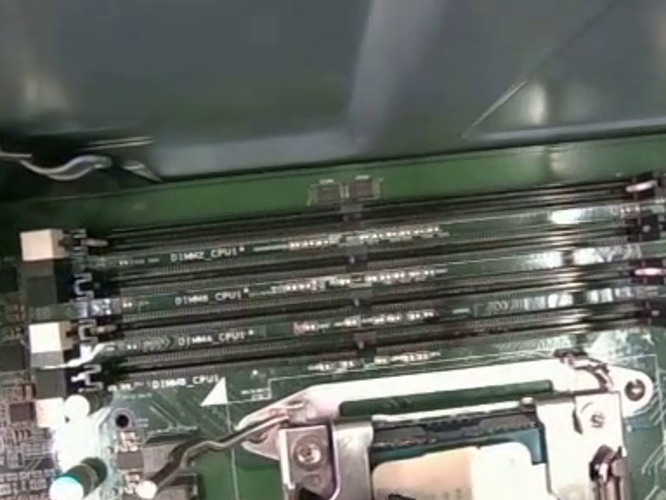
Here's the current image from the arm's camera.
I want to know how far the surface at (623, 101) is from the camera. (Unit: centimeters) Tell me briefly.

Around 14 centimeters.

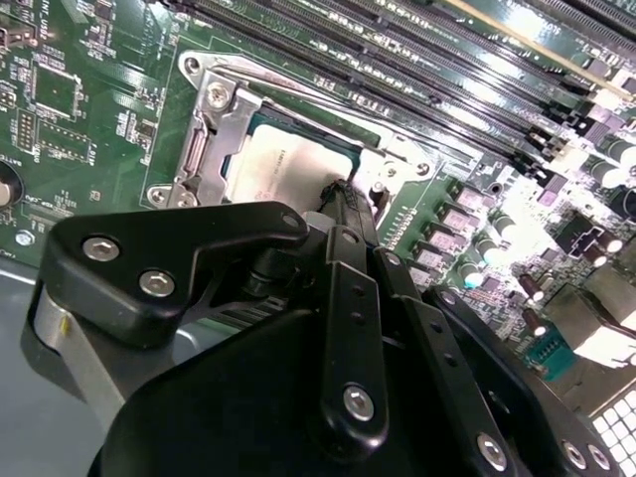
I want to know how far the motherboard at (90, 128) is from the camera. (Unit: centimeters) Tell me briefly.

Around 15 centimeters.

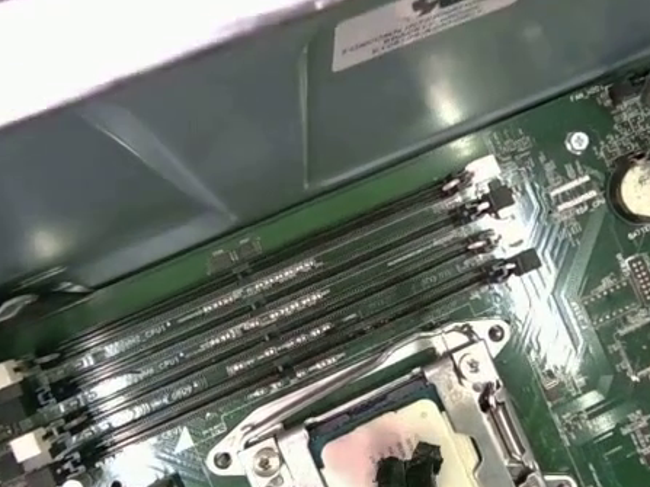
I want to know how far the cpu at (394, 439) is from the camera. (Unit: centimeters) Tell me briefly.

Around 17 centimeters.

